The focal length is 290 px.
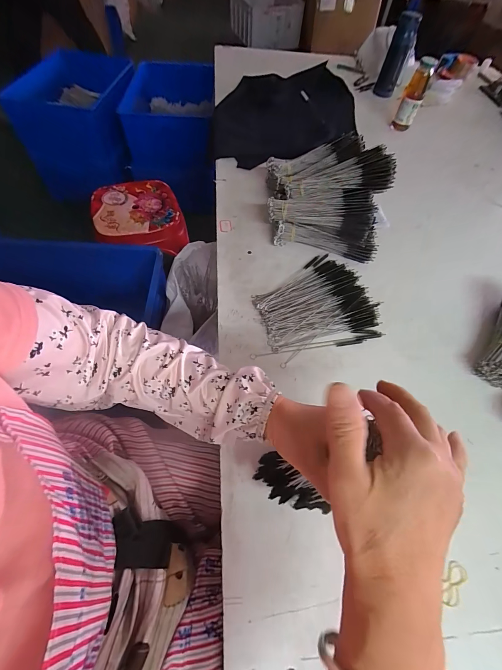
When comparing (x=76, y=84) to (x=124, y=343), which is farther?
(x=76, y=84)

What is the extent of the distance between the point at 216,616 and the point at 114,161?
70.44 inches

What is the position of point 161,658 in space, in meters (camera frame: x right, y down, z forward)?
(-0.095, 0.343, 0.311)

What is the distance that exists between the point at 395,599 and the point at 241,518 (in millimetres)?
258

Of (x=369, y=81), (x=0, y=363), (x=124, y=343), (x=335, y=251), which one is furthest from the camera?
(x=369, y=81)

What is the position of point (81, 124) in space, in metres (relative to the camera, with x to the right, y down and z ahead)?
(-0.779, -0.968, 1.348)

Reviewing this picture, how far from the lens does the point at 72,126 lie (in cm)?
135.6

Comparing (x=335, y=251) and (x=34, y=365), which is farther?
(x=335, y=251)

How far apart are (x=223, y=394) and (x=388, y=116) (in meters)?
1.229

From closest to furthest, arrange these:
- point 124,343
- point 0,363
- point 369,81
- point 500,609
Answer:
point 0,363
point 124,343
point 500,609
point 369,81

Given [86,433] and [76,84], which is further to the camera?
[76,84]

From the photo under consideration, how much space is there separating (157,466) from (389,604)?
0.358m

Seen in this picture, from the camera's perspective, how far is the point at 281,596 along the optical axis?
0.324 meters

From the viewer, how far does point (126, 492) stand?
0.363 m

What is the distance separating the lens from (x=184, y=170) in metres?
1.481

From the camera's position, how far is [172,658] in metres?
0.316

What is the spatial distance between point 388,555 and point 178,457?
13.93 inches

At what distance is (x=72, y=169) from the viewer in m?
1.553

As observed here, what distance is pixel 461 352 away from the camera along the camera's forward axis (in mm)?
503

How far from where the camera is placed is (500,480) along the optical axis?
15.73 inches

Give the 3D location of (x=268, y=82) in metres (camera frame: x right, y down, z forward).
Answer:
(0.061, -0.875, 1.017)

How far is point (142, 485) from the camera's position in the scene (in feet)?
1.180

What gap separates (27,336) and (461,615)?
51.7cm
